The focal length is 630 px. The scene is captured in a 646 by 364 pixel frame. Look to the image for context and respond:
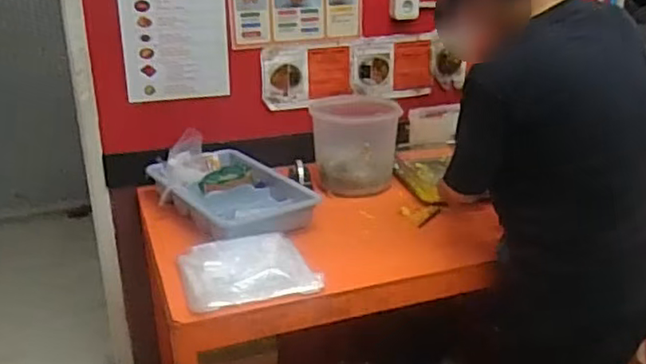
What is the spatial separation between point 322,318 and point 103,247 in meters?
0.996

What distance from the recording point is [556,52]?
1273 millimetres

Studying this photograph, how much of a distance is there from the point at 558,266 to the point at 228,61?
120.2 centimetres

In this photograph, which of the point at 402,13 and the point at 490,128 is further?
the point at 402,13

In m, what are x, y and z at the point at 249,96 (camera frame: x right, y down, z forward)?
(-0.242, -0.279, 2.081)

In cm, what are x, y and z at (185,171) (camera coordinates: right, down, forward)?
(-39.9, -3.1, 183.8)

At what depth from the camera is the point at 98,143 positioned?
195.7 cm

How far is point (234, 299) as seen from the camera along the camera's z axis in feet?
4.267

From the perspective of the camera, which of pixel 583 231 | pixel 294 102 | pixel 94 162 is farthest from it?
pixel 294 102

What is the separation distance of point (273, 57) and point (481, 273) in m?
1.029

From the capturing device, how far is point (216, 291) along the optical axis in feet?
4.268

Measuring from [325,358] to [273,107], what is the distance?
83.6 centimetres

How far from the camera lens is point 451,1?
138.7 cm

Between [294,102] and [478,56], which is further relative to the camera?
[294,102]

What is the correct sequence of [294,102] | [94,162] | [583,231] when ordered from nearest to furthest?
[583,231] < [94,162] < [294,102]

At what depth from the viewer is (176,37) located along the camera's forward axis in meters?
1.951

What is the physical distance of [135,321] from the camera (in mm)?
2189

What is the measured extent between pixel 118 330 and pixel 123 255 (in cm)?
28.4

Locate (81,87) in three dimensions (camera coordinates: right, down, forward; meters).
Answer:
(-0.723, -0.283, 1.898)

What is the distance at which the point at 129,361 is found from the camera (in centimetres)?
218.4

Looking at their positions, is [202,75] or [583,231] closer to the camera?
[583,231]

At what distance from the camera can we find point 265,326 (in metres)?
1.334

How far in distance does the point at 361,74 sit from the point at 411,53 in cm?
20.6
